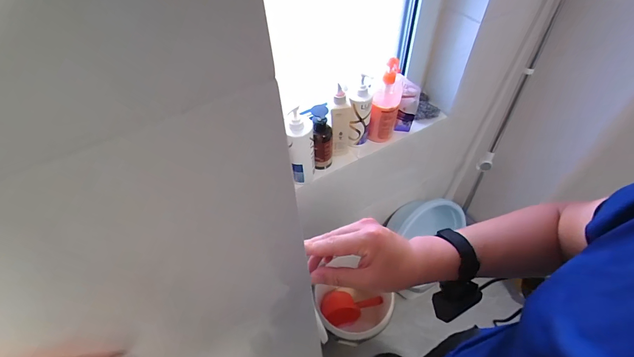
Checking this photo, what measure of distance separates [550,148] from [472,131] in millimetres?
257

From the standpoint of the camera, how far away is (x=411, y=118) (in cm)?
92.8

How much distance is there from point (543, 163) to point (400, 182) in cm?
51.4

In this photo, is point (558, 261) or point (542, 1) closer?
point (558, 261)

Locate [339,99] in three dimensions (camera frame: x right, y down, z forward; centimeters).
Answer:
(5.4, -19.1, 76.5)

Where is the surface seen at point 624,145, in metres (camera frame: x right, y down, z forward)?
(1.050, -0.111, 1.075)

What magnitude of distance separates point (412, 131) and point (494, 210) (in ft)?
1.977

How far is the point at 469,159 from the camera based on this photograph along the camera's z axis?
1.295 m

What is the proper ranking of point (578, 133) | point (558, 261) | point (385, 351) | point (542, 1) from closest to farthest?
point (558, 261) < point (542, 1) < point (578, 133) < point (385, 351)

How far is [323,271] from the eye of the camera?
359 millimetres

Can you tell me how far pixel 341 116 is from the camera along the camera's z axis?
807 millimetres

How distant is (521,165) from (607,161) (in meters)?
0.283

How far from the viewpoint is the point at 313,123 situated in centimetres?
78.3

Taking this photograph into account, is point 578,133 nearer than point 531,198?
Yes

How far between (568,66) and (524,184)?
45.7cm

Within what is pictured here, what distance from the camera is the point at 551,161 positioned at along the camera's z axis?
114.5 cm

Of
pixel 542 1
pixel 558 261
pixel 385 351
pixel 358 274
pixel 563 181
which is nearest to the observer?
pixel 358 274

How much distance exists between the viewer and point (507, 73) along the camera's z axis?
3.329 ft

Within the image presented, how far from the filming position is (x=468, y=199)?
1314 millimetres

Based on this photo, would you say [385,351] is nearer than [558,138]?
No

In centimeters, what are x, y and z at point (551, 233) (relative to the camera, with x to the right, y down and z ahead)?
(30.4, 7.1, 40.7)

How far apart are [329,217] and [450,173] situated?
21.71 inches

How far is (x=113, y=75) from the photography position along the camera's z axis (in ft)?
0.469
